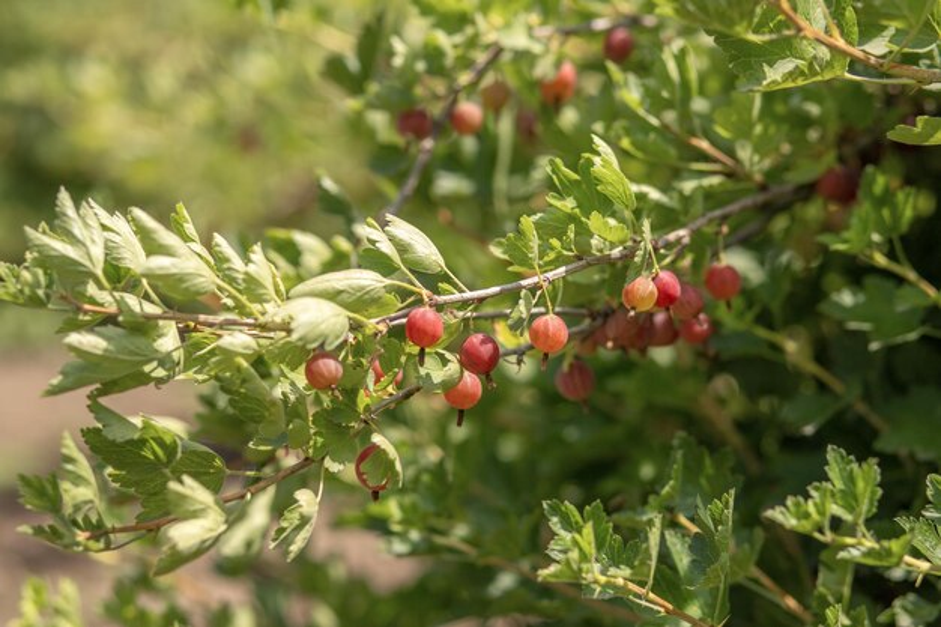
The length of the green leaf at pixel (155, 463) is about 5cm.
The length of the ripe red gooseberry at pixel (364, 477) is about 2cm.
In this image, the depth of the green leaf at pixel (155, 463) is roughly 57cm.
